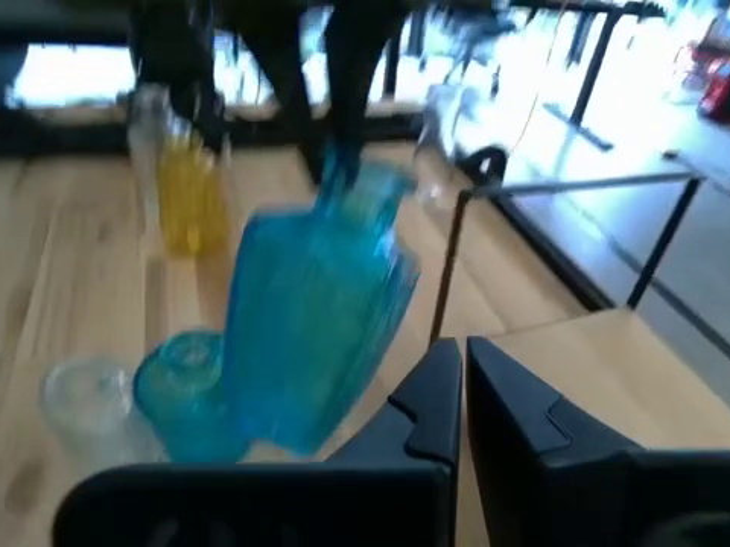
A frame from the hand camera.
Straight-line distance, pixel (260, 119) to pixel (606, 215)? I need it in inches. The distance is about 82.7 in.
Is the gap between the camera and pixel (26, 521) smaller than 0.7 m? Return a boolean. true
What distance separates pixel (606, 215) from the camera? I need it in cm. Its depth is about 234.0 cm.
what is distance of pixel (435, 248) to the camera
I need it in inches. Roughly 21.8 in from the viewpoint.
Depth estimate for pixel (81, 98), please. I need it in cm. 77.2 cm or so.
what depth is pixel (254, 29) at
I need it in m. I'd estimate 0.177 m.
